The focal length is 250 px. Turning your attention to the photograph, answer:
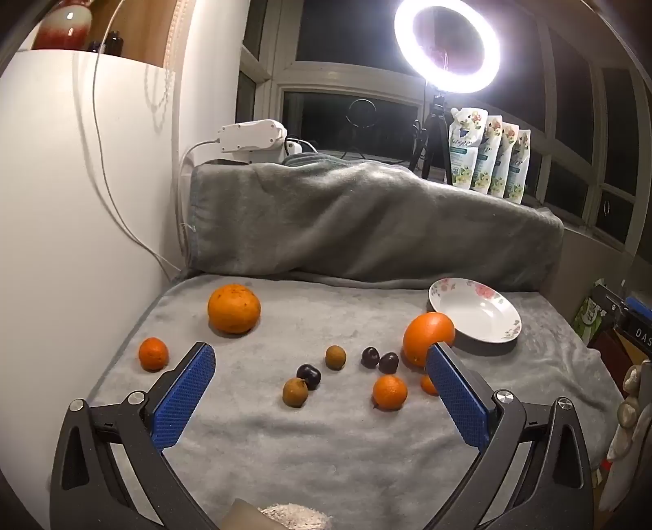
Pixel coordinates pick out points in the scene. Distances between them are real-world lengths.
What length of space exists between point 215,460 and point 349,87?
1.226m

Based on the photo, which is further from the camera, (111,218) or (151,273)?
(151,273)

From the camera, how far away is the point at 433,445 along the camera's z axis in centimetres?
18.4

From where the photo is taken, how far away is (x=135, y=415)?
0.053 meters

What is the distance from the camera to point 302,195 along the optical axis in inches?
14.64

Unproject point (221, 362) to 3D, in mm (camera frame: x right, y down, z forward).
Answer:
(-119, 109, 270)

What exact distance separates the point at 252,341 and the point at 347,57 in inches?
45.79

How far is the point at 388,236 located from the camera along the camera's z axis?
41.6cm

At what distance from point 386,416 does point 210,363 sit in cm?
19.8

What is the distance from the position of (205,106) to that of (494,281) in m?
0.730

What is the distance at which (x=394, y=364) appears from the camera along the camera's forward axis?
273mm

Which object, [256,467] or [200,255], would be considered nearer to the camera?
[256,467]

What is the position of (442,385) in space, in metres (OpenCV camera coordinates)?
(0.051, 0.048, 0.089)

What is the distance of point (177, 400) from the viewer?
0.071 meters

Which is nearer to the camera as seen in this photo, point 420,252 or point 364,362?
point 364,362

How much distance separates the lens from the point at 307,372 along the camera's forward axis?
0.827 feet

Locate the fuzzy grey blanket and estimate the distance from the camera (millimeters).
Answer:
(326, 440), 195 millimeters

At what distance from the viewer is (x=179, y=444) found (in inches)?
6.50
